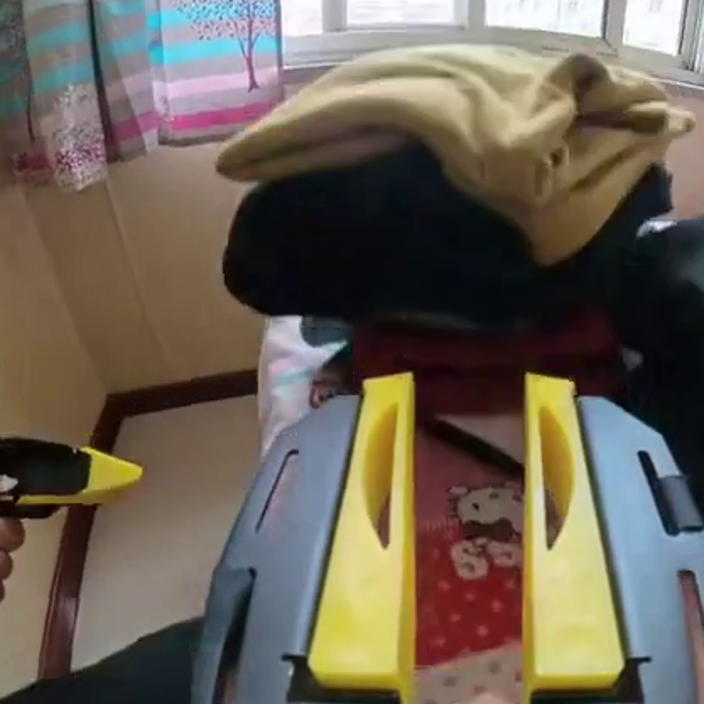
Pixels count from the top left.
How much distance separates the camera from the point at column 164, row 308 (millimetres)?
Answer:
Close to 1467 millimetres.
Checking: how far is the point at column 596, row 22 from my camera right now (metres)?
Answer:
Estimated at 1.161 metres.
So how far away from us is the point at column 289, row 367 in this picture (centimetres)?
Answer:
Around 56.7 centimetres.
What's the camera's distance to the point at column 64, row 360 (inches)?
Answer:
Looks like 54.8 inches.
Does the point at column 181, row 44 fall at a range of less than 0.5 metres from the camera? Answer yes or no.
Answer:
No
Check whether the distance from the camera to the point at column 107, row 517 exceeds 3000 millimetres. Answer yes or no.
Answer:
No
